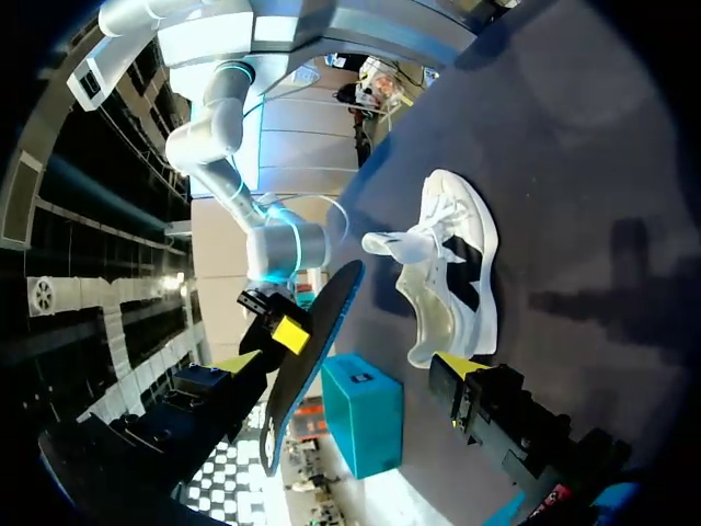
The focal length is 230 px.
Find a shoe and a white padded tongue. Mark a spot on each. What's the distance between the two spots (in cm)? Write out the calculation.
Shoe: pixel (446, 252), depth ~ 27.1 cm
White padded tongue: pixel (410, 247), depth ~ 25.4 cm
Difference in the image plane ~ 5.3 cm
Depth difference = 27.1 - 25.4 = 1.7 cm
Total distance = sqrt(difference in the image plane**2 + depth difference**2) = sqrt(5.3**2 + 1.7**2) = 5.6 cm
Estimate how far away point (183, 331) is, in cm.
590.9
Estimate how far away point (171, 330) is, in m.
5.352
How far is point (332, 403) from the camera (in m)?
0.806
